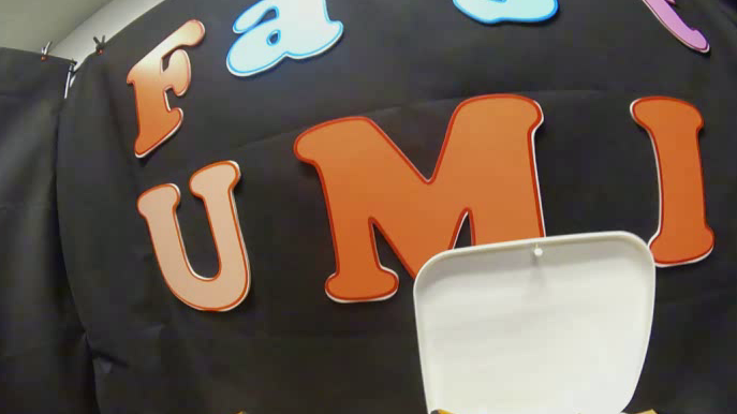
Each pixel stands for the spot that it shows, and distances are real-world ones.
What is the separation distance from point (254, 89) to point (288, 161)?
17.8 centimetres

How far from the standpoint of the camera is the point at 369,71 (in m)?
0.511

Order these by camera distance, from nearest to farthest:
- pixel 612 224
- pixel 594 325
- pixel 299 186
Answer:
pixel 594 325 → pixel 612 224 → pixel 299 186

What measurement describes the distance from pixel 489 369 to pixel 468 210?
283mm

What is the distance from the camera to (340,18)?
0.526 metres

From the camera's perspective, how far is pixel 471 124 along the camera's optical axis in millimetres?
465

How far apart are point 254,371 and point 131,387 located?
1.175 feet

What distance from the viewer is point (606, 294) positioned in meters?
0.193

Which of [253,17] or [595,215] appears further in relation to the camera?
[253,17]

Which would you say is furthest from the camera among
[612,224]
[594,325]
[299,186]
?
[299,186]

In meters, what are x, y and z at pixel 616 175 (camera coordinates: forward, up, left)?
(0.404, 0.073, -0.359)

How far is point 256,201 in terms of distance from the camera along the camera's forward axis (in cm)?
57.9

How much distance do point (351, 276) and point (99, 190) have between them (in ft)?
2.217

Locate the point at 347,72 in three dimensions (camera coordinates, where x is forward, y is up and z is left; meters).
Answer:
(0.523, 0.252, 0.029)

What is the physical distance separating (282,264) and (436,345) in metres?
0.388

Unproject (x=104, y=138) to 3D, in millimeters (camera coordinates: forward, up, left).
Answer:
(692, 246, 671)

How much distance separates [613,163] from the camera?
0.405 m

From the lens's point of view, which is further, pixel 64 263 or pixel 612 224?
pixel 64 263

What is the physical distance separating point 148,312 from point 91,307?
0.157m

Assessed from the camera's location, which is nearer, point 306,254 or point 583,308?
point 583,308

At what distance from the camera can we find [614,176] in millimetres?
406

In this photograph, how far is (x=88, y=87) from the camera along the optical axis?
27.84 inches

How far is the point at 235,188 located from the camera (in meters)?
0.592
